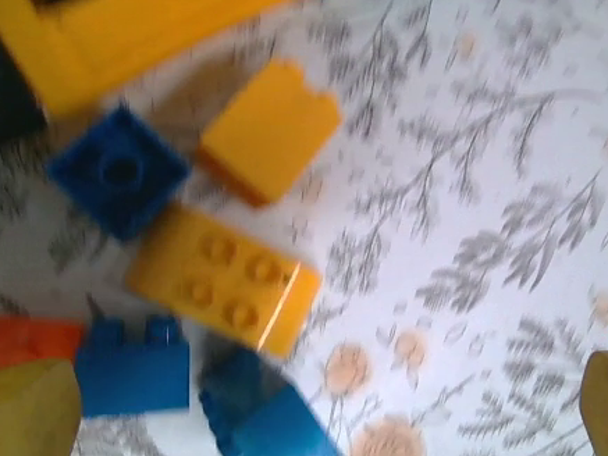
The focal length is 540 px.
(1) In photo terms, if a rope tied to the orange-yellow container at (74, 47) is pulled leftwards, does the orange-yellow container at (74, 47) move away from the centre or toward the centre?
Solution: away from the centre
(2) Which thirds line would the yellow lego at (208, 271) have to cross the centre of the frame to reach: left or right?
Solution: right
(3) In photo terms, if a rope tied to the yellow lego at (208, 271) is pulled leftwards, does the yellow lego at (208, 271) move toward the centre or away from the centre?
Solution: away from the centre
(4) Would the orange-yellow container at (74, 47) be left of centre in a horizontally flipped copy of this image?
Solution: no
